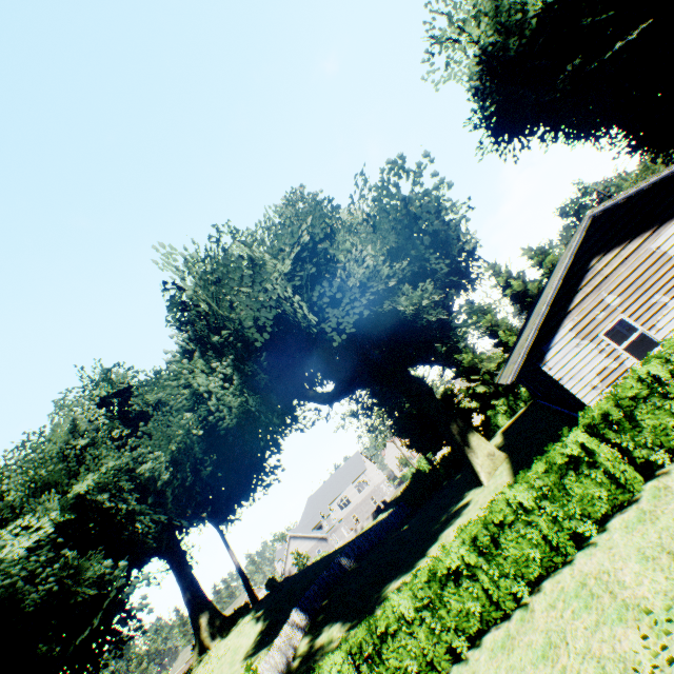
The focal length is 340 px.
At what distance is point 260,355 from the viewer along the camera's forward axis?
17.4 meters

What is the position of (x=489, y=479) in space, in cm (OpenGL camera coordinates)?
(917, -860, -2031)

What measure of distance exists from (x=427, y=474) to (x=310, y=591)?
17073mm

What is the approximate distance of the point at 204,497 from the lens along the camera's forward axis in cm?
3419

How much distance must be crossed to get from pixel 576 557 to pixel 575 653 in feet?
8.49

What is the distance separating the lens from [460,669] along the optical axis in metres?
7.78

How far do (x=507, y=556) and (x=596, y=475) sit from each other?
2.89 m

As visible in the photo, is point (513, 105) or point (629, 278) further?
point (513, 105)

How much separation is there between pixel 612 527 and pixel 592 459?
1451 millimetres

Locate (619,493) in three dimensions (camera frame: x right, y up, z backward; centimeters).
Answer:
(666, -368, -793)

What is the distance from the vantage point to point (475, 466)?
21.0 m

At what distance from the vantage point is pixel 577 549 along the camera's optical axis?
8039 mm

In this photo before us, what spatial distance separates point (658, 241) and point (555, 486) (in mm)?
9667

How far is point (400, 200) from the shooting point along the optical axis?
65.8ft

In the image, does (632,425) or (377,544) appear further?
(377,544)

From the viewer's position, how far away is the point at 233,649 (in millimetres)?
27500

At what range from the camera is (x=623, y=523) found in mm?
7484

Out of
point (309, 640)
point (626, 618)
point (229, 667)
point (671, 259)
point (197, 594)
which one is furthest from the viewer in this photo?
point (197, 594)

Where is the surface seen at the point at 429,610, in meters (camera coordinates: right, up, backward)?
(2.26, -6.72, -8.28)

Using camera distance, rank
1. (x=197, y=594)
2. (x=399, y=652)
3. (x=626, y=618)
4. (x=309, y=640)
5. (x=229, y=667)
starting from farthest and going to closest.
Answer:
(x=197, y=594), (x=229, y=667), (x=309, y=640), (x=399, y=652), (x=626, y=618)

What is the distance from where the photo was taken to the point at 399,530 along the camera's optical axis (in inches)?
1186

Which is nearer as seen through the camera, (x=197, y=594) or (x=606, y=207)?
(x=606, y=207)

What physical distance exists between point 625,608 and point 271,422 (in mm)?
14787
